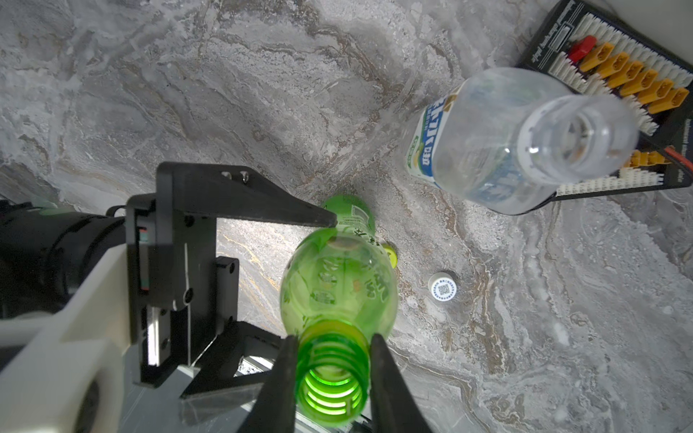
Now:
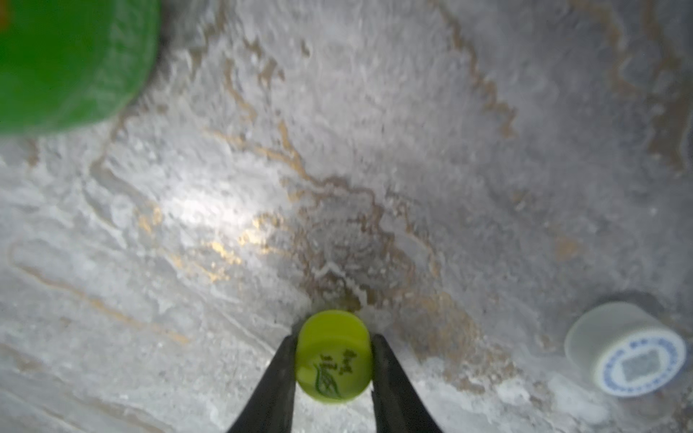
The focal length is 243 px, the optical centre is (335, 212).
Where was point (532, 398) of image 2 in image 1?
[418, 306]
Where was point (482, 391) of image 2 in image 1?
[401, 299]
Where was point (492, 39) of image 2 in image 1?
[406, 195]
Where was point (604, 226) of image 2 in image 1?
[437, 247]
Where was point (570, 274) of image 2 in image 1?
[428, 260]
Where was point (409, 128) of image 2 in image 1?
[385, 211]
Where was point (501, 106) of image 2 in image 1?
[408, 210]
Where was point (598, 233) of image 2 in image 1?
[435, 248]
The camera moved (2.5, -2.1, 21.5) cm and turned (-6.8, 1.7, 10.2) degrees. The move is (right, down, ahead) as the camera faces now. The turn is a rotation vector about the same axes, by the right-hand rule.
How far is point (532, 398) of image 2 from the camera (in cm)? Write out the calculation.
Match in image 1: (418, 306)
Lens distortion: small, but non-square pixels can throw off triangulation
Estimated depth ≈ 10.6 cm
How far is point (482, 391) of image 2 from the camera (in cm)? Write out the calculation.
Match in image 1: (401, 299)
Lens distortion: small, but non-square pixels can throw off triangulation
Estimated depth ≈ 10.5 cm
